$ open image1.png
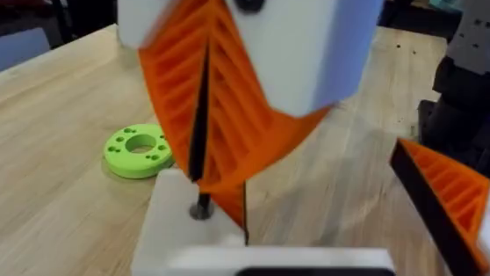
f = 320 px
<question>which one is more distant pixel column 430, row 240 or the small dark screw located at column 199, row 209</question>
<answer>pixel column 430, row 240</answer>
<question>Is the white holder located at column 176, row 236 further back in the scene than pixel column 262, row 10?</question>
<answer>Yes.</answer>
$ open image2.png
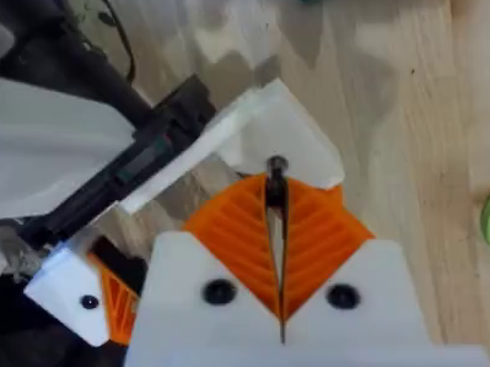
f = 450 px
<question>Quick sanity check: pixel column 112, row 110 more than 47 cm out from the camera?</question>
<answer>No.</answer>
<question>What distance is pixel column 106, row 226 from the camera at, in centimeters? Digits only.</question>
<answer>44.1</answer>
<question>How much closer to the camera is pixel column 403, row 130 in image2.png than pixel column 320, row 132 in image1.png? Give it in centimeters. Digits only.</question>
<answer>10.6</answer>
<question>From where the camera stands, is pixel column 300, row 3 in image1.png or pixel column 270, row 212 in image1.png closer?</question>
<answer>pixel column 300, row 3 in image1.png</answer>
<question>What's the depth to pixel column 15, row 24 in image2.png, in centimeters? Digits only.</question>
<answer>18.9</answer>
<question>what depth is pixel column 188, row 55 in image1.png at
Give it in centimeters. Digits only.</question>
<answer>13.3</answer>
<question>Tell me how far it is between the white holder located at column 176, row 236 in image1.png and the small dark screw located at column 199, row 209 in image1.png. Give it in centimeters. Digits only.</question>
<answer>1.4</answer>
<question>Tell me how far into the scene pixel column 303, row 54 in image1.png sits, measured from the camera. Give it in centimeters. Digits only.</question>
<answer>8.7</answer>
